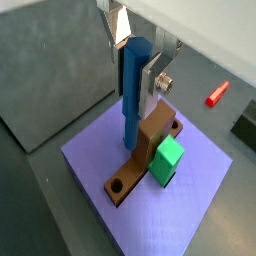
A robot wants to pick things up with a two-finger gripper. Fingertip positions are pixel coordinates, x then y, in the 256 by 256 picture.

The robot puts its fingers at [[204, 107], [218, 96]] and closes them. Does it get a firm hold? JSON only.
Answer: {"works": false, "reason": "finger_hits_object"}

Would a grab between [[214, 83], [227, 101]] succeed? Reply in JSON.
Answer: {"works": true}

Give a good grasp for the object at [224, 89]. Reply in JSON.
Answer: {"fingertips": [[211, 89], [224, 100]]}

